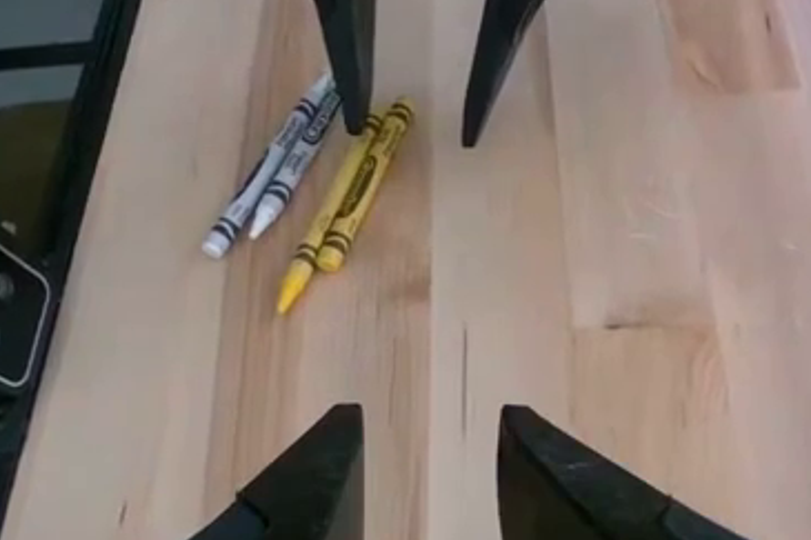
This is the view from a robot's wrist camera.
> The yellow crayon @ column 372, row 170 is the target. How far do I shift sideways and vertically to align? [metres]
left: 0.012, up: 0.016
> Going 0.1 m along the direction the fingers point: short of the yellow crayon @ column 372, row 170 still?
yes
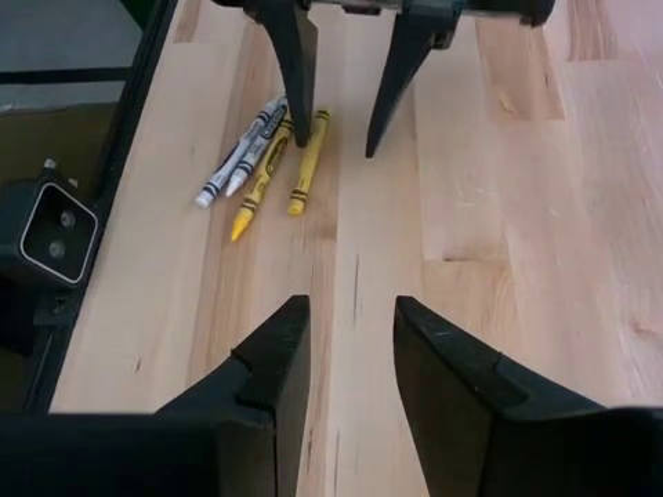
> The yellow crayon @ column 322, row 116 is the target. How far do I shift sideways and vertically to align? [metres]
left: 0.008, up: 0.033
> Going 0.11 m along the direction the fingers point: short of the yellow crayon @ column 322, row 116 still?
yes
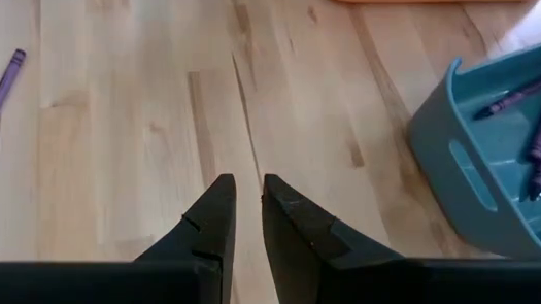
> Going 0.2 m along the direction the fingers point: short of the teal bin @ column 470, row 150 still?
no
